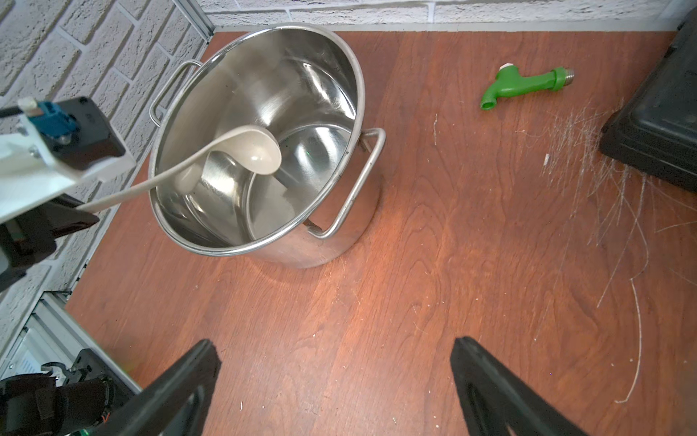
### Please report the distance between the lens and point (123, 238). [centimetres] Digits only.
51

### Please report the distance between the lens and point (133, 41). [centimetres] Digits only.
56

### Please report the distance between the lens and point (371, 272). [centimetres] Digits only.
34

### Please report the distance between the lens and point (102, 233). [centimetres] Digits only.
58

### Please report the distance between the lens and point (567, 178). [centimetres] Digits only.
31

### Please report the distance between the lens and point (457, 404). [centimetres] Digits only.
27

